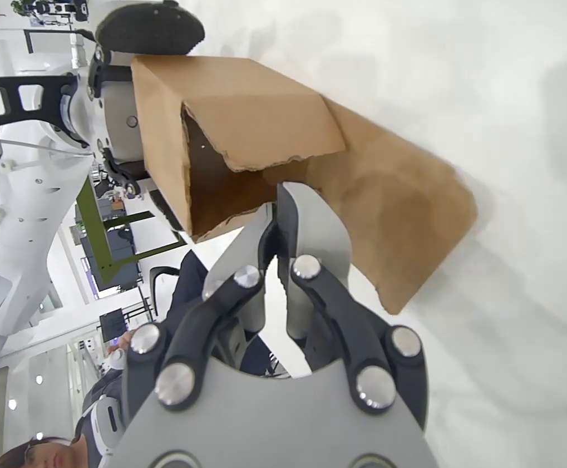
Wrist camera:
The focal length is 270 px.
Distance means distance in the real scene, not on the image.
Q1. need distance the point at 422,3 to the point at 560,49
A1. Approx. 4.8 centimetres

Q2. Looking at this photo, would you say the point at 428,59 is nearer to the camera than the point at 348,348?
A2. No

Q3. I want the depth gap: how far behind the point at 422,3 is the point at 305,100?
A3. Approx. 4.8 centimetres

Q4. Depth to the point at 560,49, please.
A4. Approx. 5.9 centimetres

